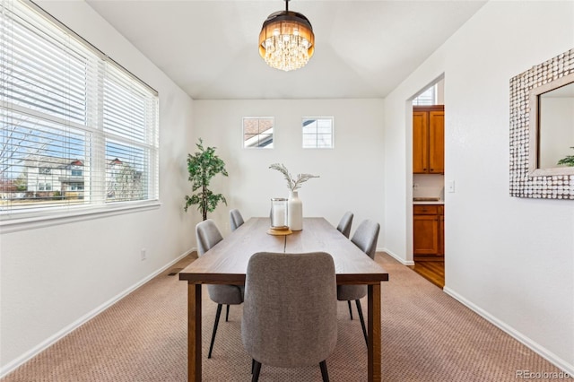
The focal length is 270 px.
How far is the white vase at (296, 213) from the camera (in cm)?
232.0
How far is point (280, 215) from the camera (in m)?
2.215
